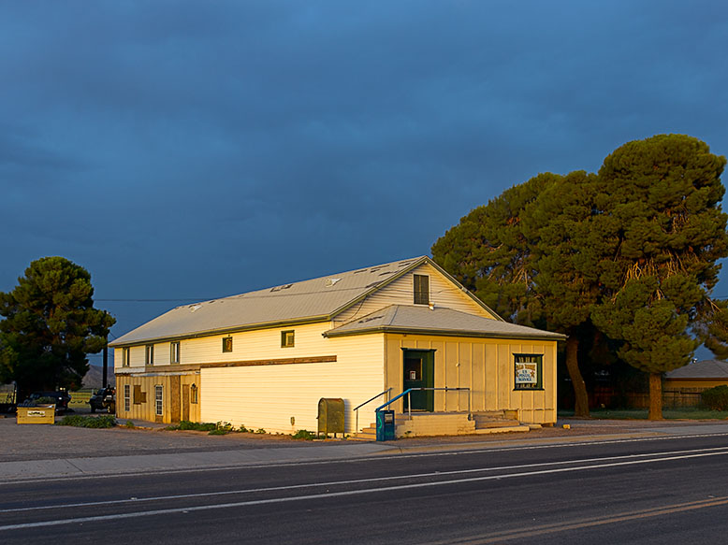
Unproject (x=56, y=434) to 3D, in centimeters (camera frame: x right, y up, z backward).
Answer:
(-1123, -591, -2780)

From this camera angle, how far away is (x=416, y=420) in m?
24.9

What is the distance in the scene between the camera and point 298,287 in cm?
3850

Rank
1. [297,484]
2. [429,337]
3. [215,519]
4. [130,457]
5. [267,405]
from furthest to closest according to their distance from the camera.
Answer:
[267,405], [429,337], [130,457], [297,484], [215,519]

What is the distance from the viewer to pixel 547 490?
12.5 metres

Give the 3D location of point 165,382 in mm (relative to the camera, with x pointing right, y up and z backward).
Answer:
(-10648, -5913, -40750)

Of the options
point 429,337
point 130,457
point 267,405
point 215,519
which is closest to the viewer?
point 215,519

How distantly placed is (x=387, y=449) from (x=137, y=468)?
275 inches

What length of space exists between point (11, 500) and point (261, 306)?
25.0m

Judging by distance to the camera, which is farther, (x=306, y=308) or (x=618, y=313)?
(x=618, y=313)

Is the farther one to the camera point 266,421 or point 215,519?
point 266,421

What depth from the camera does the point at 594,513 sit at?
34.0 feet

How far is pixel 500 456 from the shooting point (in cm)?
1891

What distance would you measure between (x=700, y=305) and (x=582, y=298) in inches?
221

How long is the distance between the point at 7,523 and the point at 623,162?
110 feet

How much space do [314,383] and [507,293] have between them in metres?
17.3

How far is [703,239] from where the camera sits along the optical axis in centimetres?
3575

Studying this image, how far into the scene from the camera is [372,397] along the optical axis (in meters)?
26.0

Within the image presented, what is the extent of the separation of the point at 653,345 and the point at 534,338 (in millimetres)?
9393

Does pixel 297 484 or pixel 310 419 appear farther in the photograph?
pixel 310 419

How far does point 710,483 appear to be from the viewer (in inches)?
517

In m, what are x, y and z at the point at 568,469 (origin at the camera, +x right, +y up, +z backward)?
(4.17, -4.02, -15.51)

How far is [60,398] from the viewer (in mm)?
50344
